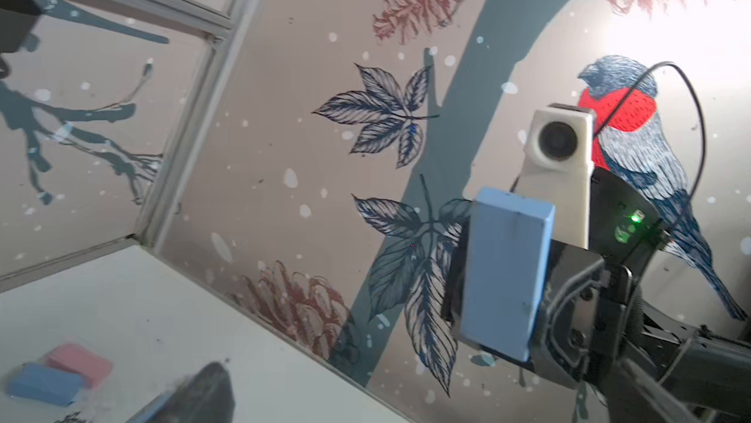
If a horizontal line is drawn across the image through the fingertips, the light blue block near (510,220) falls above it.
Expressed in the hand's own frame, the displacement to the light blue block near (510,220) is 35 mm to the right, 1 mm up and 57 mm forward.
